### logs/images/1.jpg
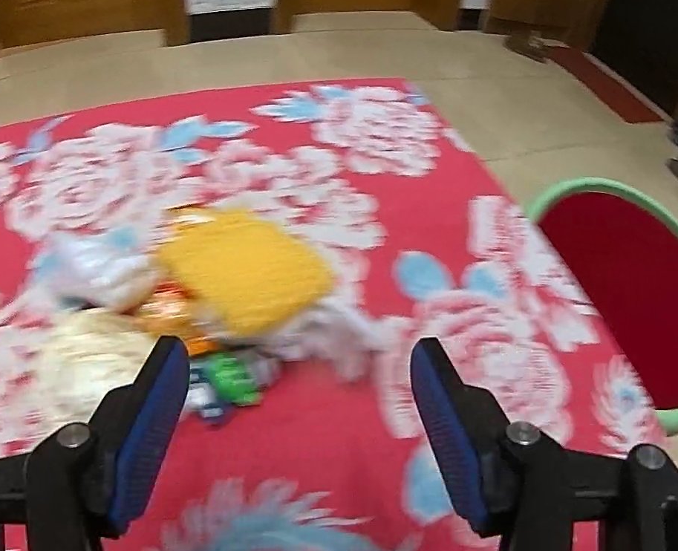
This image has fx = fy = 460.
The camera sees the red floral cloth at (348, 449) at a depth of 0.203 m.
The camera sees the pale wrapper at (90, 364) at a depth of 0.156 m.
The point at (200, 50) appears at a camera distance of 1.543 m.
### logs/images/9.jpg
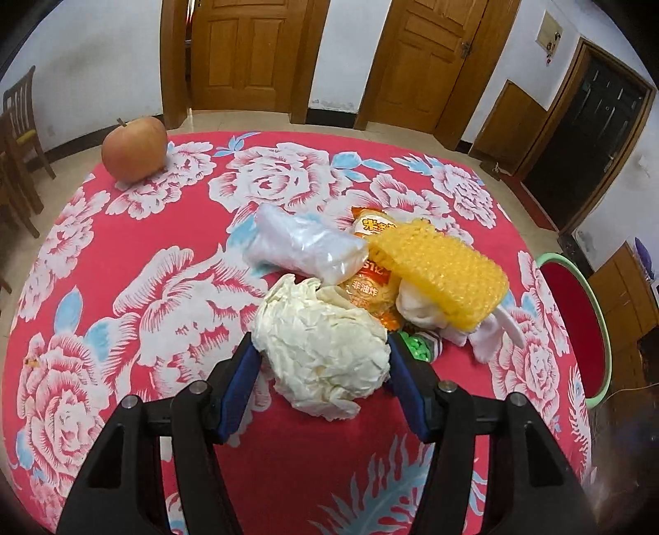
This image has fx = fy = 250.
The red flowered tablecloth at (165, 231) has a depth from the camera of 0.163 m.
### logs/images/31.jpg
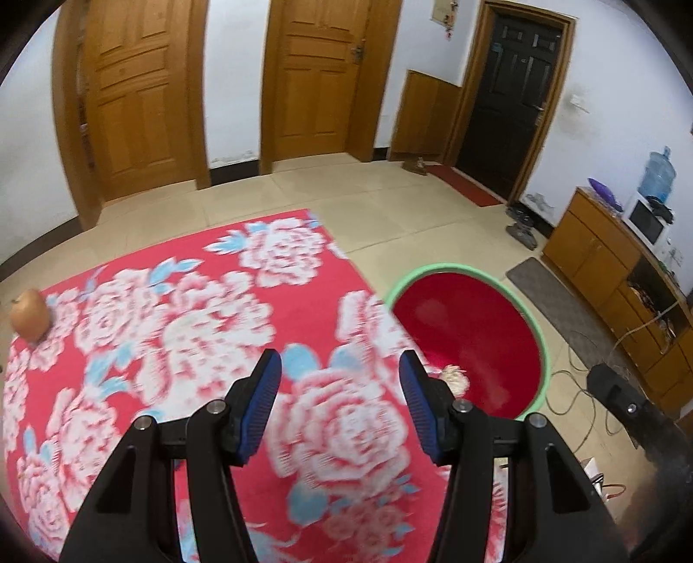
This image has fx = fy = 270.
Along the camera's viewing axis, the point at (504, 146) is 1.899 m out.
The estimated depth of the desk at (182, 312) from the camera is 0.245 m.
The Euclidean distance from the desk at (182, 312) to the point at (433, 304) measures 0.345 m.
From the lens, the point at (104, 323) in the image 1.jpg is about 0.176 m away.
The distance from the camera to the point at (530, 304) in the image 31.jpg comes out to 1.141 m.
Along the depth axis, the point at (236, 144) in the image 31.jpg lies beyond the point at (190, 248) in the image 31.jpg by 1.127 m.
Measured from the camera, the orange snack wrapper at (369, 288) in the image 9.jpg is 0.143 m away.
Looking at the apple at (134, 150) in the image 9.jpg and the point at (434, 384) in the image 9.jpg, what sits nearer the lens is the point at (434, 384) in the image 9.jpg.
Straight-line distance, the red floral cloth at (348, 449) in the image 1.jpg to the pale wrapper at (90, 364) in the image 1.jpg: 0.119 m.
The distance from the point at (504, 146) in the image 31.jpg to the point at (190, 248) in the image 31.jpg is 2.655 m.
